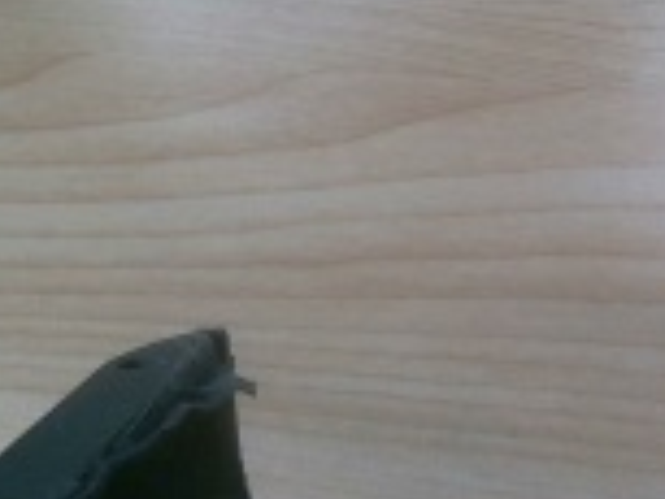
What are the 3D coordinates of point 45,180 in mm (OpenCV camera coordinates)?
(-52, -13, 195)

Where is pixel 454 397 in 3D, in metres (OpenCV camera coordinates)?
(0.018, 0.022, 0.138)

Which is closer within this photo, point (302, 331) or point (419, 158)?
point (302, 331)

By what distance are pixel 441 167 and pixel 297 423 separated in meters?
0.058

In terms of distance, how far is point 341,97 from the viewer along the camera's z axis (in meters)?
0.195

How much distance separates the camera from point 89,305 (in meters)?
0.168

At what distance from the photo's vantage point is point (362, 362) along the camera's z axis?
0.147 m

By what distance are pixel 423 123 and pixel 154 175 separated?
0.051m

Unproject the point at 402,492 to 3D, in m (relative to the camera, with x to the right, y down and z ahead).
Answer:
(0.010, 0.034, 0.129)

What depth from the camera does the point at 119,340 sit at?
161mm

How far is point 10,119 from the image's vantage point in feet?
0.693

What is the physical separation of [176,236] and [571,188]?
7.0 centimetres

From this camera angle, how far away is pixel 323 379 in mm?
146

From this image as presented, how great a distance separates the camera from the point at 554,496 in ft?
0.404

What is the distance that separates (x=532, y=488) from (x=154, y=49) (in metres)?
0.137

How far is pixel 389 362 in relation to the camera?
5.73 inches

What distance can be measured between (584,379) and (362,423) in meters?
0.033

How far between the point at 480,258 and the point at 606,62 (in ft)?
0.189

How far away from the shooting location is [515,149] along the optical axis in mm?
174
